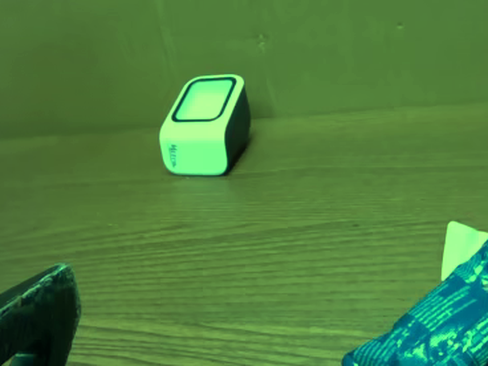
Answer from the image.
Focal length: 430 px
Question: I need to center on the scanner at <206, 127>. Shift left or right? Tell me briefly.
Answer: Left, no doubt.

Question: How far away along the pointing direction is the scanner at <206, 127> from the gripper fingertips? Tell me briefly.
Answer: Still 397 millimeters.

